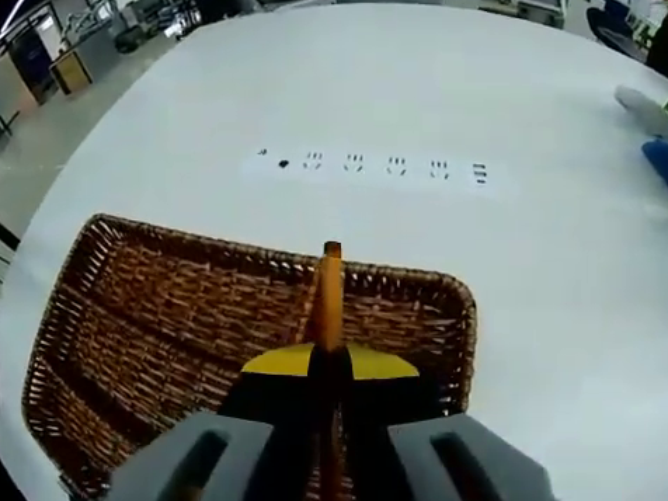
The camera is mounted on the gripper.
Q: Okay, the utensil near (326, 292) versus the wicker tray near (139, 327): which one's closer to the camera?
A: utensil
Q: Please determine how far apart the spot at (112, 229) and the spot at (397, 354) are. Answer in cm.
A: 29.5
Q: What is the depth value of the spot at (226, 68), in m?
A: 0.455
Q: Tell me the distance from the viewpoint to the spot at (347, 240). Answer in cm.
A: 24.8
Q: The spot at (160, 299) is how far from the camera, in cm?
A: 23.1
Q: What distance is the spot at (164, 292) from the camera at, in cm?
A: 23.4
